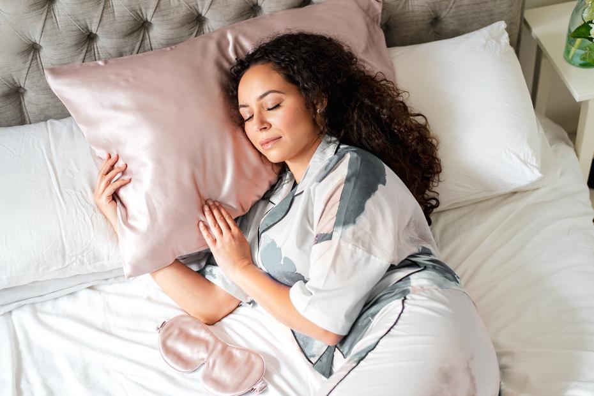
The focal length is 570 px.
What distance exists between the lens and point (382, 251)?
116 cm

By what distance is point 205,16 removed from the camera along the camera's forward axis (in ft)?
5.47

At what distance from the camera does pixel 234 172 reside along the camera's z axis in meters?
1.41

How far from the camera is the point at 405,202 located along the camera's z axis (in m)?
1.27

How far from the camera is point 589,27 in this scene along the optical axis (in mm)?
1640

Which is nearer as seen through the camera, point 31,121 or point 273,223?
point 273,223

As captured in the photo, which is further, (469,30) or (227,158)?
(469,30)

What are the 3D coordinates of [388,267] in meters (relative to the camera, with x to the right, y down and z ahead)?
(0.19, 0.15, 1.18)

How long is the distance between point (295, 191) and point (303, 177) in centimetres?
4

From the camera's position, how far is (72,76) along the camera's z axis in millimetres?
1380

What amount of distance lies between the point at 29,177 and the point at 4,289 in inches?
12.1

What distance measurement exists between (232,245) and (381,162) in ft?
1.38

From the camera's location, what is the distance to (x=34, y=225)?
142 cm

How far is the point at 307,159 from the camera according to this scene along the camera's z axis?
1.41m

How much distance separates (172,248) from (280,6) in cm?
81

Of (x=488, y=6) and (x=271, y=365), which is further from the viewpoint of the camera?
(x=488, y=6)

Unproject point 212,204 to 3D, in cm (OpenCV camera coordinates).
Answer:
(-21, 2, 141)

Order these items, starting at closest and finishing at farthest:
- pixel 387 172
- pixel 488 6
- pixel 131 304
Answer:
pixel 387 172 < pixel 131 304 < pixel 488 6

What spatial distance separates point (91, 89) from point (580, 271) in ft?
4.30

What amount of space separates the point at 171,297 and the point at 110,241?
22cm

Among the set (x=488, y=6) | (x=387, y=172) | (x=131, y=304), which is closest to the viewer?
(x=387, y=172)

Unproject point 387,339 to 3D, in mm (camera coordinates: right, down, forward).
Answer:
(182, 286, 1141)

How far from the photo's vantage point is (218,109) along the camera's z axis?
4.59 ft
